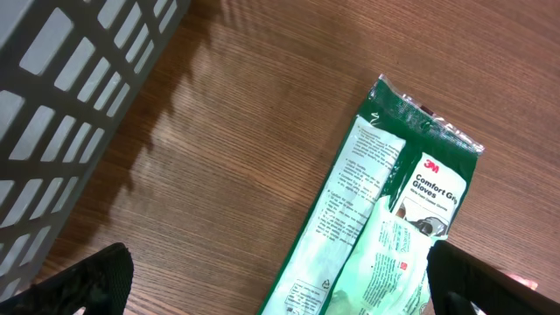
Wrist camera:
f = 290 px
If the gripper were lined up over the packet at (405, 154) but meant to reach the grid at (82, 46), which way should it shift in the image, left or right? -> Left
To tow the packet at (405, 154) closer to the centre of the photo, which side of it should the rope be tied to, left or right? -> Left
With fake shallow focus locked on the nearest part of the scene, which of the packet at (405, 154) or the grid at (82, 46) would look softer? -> The packet
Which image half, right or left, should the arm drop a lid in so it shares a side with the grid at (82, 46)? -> Left
